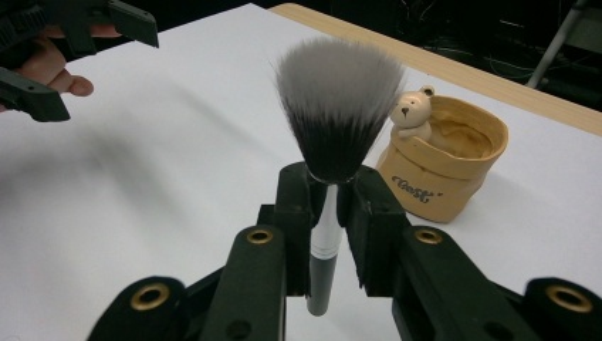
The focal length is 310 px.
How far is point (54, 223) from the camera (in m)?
0.27
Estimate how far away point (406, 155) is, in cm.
22.5
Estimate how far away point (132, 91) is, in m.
0.41
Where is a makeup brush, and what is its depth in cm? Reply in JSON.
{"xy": [340, 77], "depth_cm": 6.3}
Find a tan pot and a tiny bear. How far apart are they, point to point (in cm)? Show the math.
Tan pot: pixel (433, 171), depth ≈ 21.6 cm
Tiny bear: pixel (411, 114), depth ≈ 20.4 cm
Offset in the image plane ≈ 4.3 cm
Depth offset = 21.6 - 20.4 = 1.2 cm
Straight-line distance = sqrt(offset in the image plane^2 + depth offset^2) = sqrt(4.3^2 + 1.2^2) = 4.5 cm
